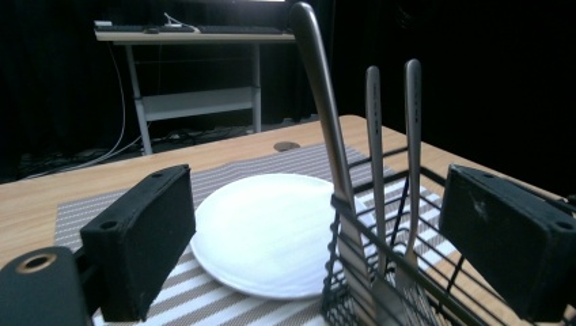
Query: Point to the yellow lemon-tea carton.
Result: No yellow lemon-tea carton in view
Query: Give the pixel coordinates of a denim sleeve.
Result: Not in this picture
Query: Compute the depth of the placemat at (87, 209) in camera coordinates.
Result: 355 millimeters
